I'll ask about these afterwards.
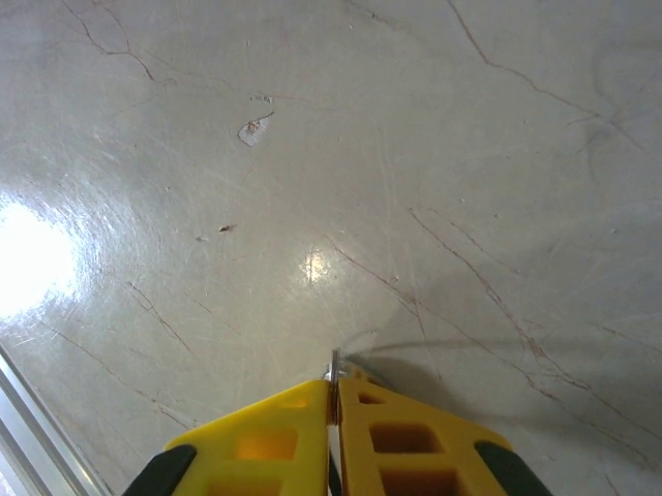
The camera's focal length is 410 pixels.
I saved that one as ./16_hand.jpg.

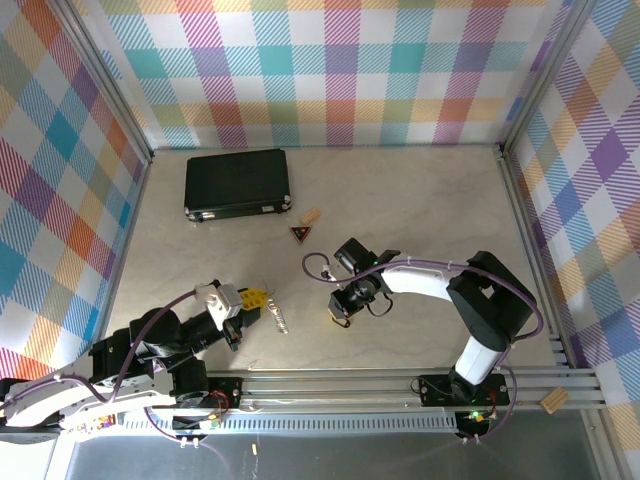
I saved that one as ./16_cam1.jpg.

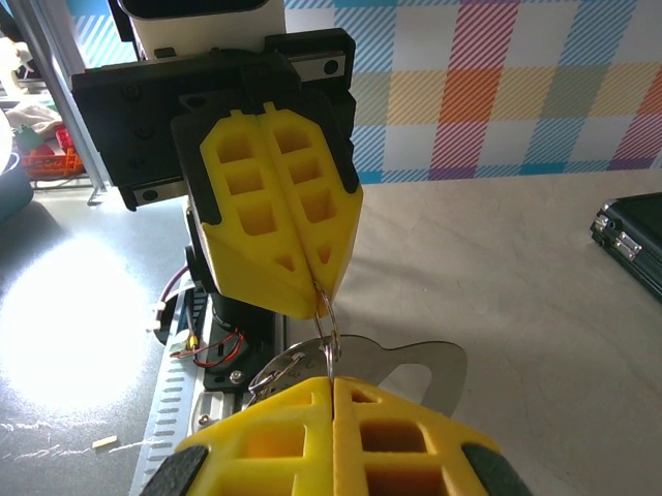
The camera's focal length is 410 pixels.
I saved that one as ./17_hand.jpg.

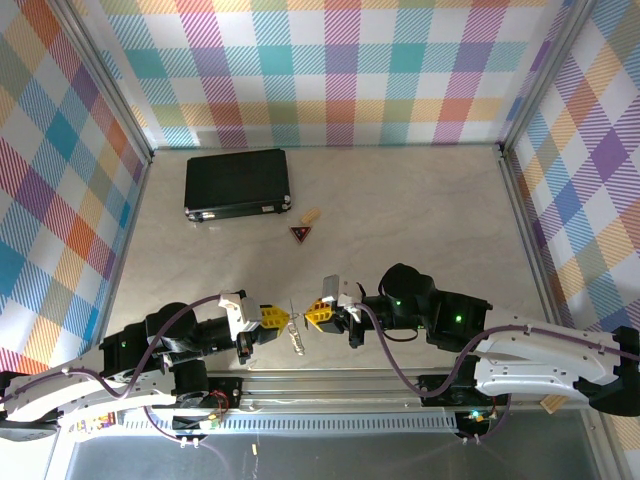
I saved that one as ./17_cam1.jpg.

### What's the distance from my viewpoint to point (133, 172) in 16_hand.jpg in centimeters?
12.4 centimetres.

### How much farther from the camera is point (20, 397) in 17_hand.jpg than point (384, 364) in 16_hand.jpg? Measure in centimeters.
30.1 centimetres.

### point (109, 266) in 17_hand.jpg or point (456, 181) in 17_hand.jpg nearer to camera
Point (109, 266) in 17_hand.jpg.

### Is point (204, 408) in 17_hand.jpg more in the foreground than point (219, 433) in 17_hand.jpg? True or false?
False.

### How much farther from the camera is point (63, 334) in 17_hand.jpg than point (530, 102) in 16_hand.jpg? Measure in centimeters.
38.2 centimetres.

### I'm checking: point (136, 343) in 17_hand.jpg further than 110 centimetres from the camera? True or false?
False.

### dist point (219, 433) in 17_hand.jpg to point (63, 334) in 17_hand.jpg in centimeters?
48.2 centimetres.

